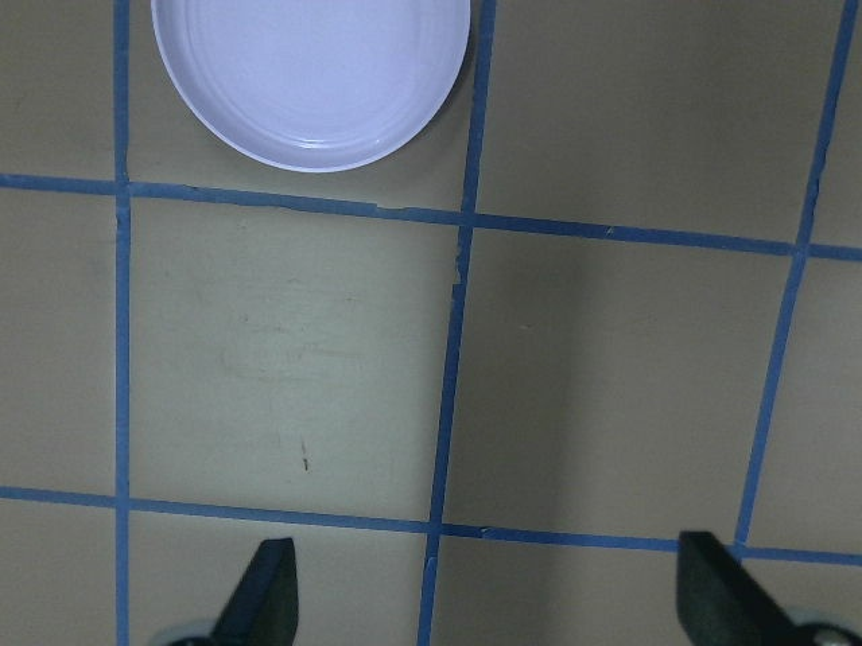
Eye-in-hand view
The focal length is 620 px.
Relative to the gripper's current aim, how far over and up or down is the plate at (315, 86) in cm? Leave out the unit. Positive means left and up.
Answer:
(9.5, 18.8)
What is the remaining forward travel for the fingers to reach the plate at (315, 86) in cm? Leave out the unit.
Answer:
28.3
